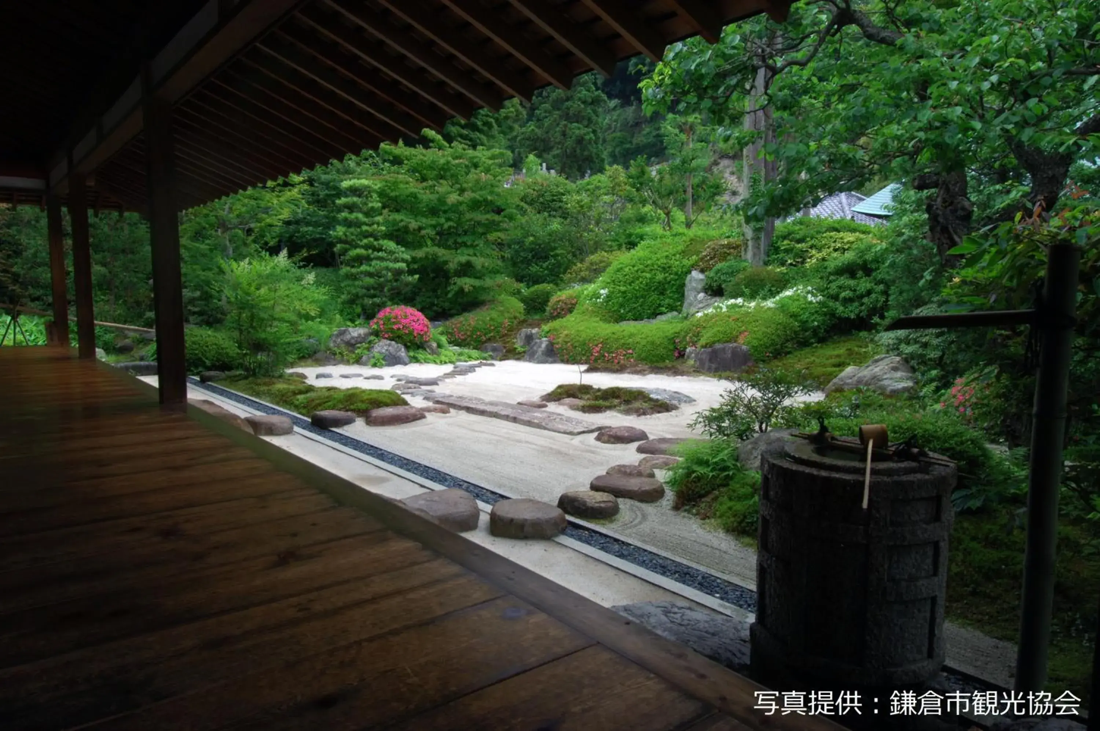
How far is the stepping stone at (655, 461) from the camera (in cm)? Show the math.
Opposite edges: (638, 461), (677, 462)
Physical span: about 31.6 cm
Apparent span = sqrt((677 - 638)^2 + (462 - 461)^2) = 39 px
Focal length: about 660 px
Distance from the camera = focal length * physical span / apparent span = 660 * 31.6 / 39 = 534.8 cm
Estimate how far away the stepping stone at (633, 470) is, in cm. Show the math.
Opposite edges: (606, 470), (655, 473)
Physical span: about 37.6 cm
Apparent span = sqrt((655 - 606)^2 + (473 - 470)^2) = 49 px
Distance from the camera = focal length * physical span / apparent span = 660 * 37.6 / 49 = 506.4 cm
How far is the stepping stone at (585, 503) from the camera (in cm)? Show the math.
Opposite edges: (557, 504), (619, 506)
Physical span: about 40.3 cm
Apparent span = sqrt((619 - 557)^2 + (506 - 504)^2) = 62 px
Distance from the camera = focal length * physical span / apparent span = 660 * 40.3 / 62 = 429.0 cm
